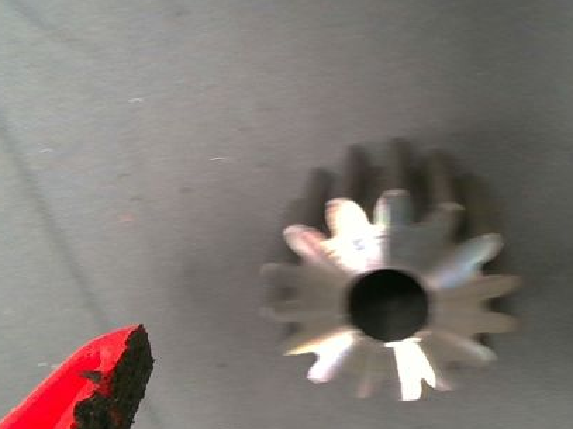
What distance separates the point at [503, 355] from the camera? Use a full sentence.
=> Seen from the camera, the point at [503, 355] lies at a depth of 123 mm.
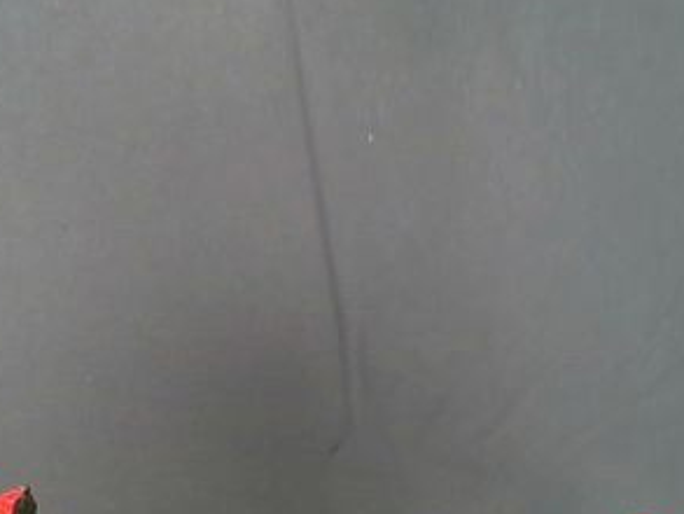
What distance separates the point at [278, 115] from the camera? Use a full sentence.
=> Seen from the camera, the point at [278, 115] lies at a depth of 302 mm.
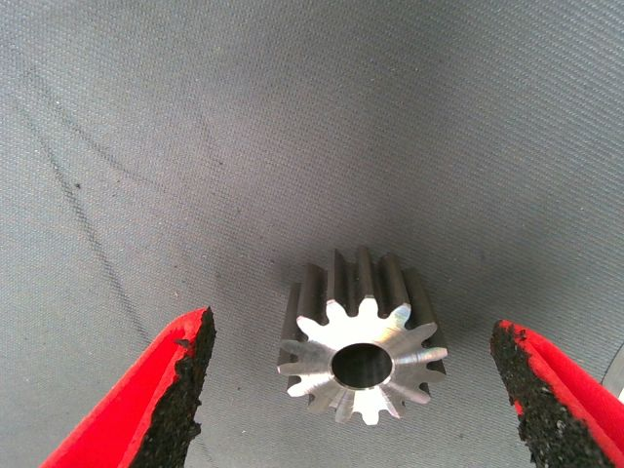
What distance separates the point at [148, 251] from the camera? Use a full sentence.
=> Seen from the camera, the point at [148, 251] lies at a depth of 112 mm.
